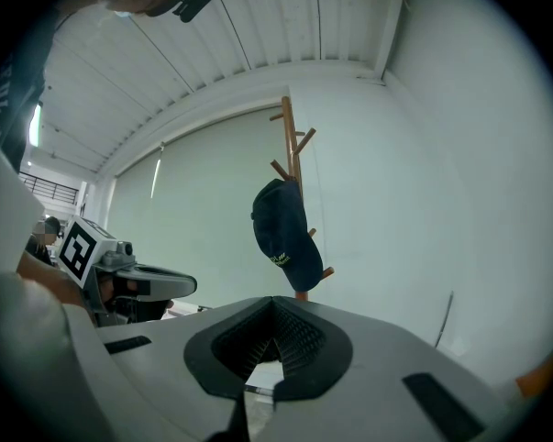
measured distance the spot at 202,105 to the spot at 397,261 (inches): 83.1
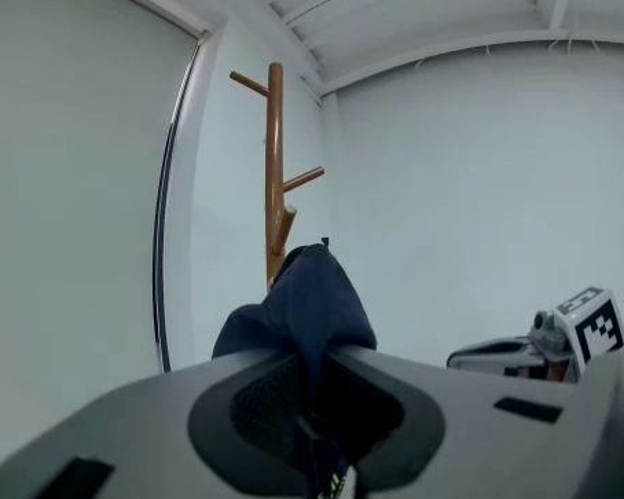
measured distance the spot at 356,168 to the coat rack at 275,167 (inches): 42.4
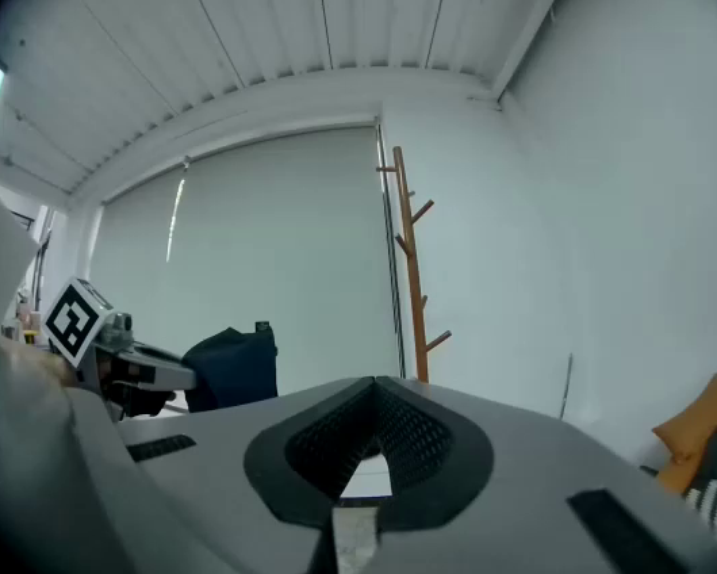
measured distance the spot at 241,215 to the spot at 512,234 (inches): 64.4
